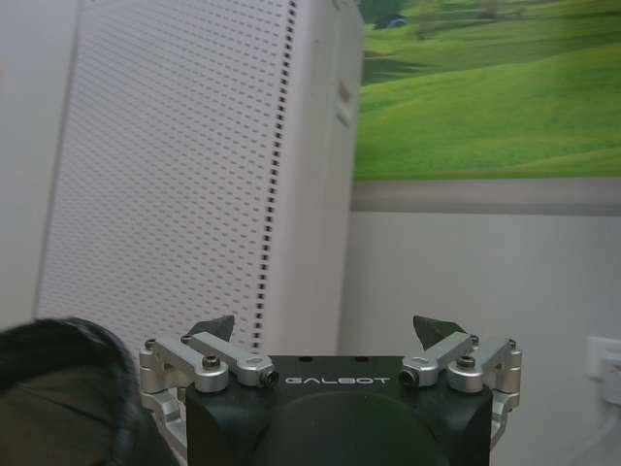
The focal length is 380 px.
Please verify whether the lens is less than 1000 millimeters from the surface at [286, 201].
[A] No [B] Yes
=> [B]
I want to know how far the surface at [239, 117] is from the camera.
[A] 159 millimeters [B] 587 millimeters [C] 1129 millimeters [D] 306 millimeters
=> [B]
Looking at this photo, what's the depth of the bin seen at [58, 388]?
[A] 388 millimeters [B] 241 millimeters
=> [A]
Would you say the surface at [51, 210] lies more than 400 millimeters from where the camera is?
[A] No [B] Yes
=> [B]
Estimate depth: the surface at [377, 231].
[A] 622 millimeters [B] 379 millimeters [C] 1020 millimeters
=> [C]
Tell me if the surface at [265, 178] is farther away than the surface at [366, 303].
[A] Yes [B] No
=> [B]
